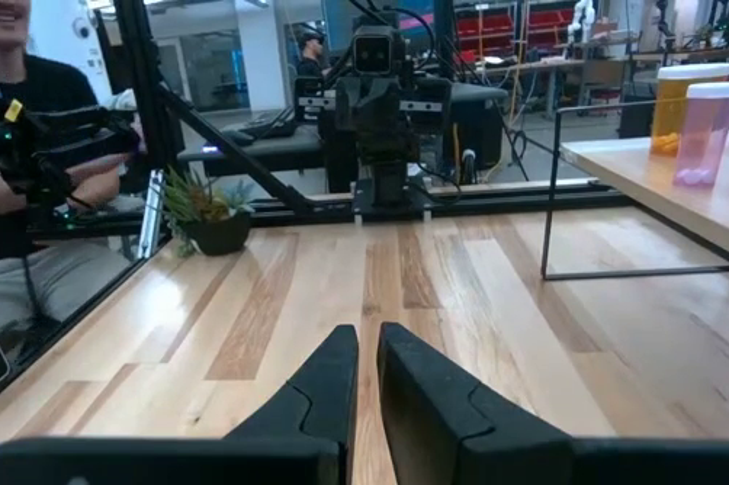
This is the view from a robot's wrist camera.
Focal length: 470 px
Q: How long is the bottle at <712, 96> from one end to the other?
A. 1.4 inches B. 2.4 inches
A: B
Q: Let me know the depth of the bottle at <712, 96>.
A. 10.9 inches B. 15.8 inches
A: A
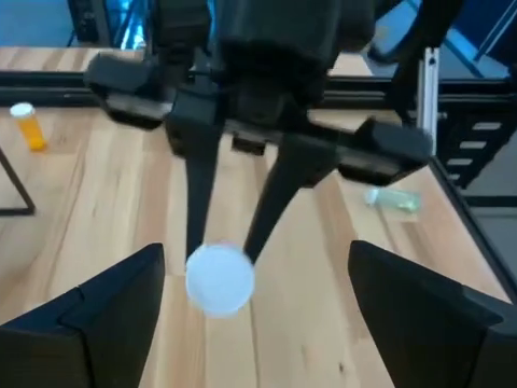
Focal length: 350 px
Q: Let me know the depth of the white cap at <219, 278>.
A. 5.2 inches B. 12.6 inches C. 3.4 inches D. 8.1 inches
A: A
